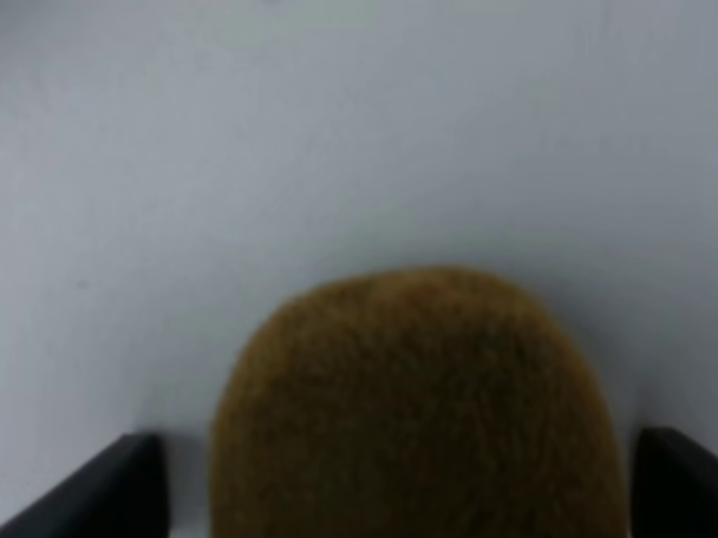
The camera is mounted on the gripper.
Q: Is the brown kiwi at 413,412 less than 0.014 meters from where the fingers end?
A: No.
